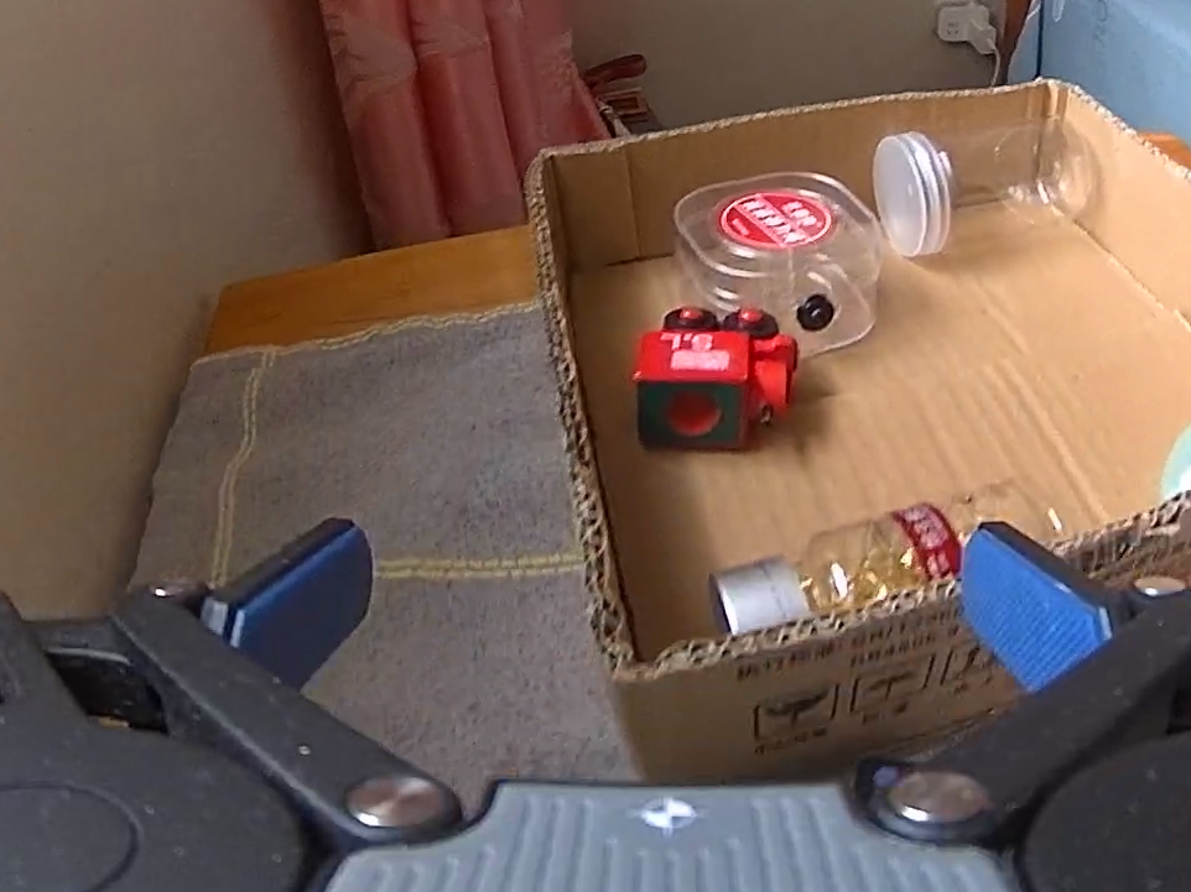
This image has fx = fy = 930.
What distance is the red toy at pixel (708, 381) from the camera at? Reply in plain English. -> Estimated at 28.8 cm.
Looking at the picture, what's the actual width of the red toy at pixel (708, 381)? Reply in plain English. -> Probably around 5.1 cm.
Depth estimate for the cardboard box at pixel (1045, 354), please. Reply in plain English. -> Its depth is about 33.7 cm.
